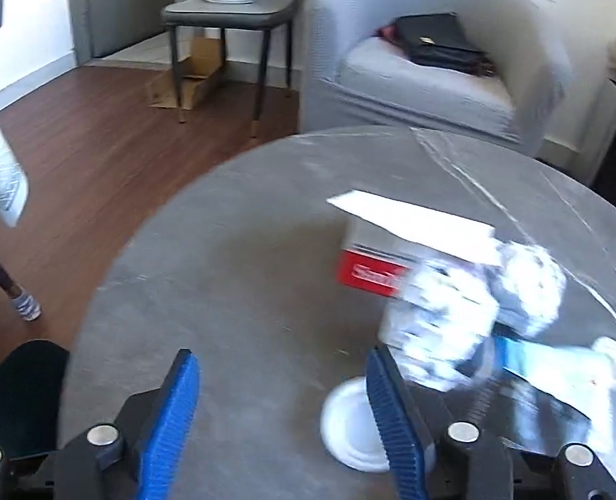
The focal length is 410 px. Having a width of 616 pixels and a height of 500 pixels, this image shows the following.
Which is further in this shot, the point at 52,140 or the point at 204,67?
the point at 204,67

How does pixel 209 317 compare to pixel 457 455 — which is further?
pixel 209 317

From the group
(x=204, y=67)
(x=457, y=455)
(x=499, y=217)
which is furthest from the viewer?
(x=204, y=67)

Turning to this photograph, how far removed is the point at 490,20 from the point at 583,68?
0.521 meters

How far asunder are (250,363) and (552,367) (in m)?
0.146

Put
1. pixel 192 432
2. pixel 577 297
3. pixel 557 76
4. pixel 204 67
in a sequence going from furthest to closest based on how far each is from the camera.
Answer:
pixel 204 67 → pixel 557 76 → pixel 577 297 → pixel 192 432

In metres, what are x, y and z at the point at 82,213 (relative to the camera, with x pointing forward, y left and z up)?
(1.000, 0.618, 0.101)

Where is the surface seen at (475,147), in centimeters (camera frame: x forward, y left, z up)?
(36.1, -16.1, 9.7)

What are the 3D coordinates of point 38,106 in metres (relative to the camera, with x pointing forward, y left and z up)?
(1.498, 1.231, 0.668)

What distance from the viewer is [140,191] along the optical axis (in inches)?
42.83

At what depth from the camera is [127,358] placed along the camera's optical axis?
17.1 cm

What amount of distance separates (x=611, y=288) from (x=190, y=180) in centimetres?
109.2

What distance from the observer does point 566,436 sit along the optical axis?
0.415ft

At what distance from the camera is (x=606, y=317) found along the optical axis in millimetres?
220

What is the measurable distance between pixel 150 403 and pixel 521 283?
18.0 cm

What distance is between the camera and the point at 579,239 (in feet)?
0.912

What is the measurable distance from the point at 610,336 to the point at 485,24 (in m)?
1.243

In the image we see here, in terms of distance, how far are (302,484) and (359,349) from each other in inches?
2.82

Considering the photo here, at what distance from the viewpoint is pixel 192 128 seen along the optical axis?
1.375 metres

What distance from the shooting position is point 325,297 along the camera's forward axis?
0.696 ft

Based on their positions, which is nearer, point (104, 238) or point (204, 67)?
point (104, 238)

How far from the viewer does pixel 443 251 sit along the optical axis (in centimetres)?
16.2

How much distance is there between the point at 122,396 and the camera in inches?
6.20
